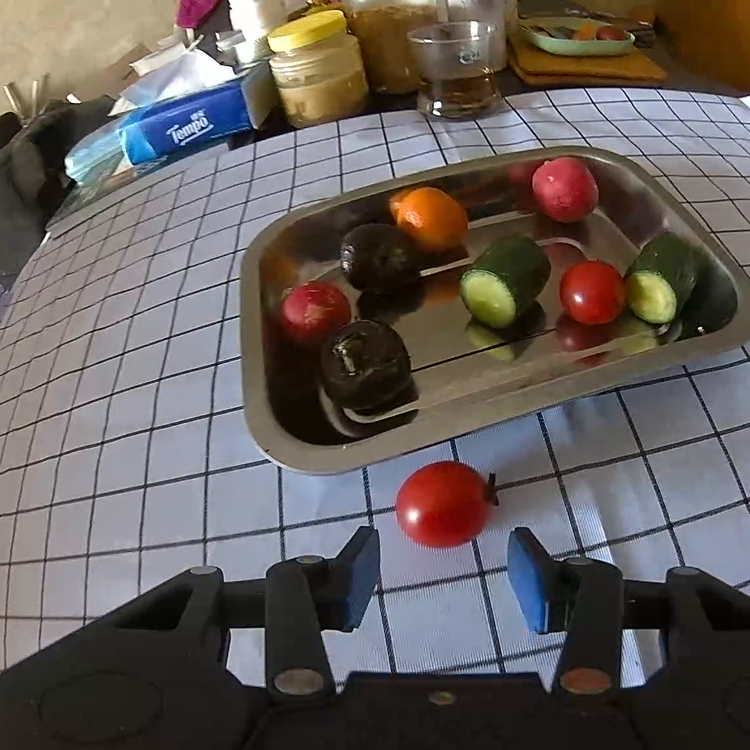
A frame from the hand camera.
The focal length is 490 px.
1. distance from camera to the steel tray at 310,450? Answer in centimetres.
18.7 centimetres.
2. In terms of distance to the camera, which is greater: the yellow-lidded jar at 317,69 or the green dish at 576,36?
The green dish.
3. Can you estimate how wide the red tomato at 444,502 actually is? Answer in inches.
1.4 inches.
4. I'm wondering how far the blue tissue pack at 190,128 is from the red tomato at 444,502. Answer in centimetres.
46.6 centimetres.
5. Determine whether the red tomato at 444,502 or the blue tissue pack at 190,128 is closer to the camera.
The red tomato.
